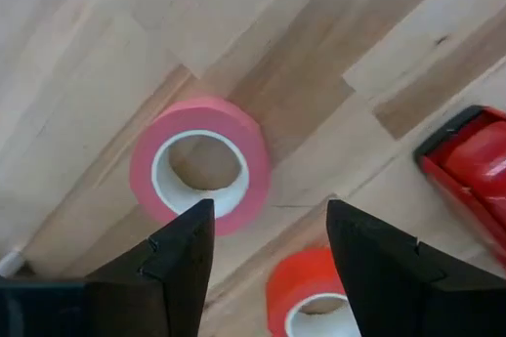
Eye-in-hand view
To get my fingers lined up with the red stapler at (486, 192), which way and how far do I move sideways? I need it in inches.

3.3 inches to the right

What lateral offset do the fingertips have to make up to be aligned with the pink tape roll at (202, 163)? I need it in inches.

1.2 inches to the left

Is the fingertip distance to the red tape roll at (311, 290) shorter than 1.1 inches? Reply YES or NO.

NO

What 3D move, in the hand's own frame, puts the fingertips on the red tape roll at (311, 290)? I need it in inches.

1.0 inches to the right; 2.3 inches down; 1.3 inches forward

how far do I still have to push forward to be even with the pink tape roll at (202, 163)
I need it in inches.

Approx. 2.2 inches

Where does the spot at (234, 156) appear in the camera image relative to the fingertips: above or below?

Above

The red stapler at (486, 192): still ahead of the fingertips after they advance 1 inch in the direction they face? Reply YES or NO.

NO

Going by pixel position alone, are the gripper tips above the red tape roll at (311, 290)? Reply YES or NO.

YES

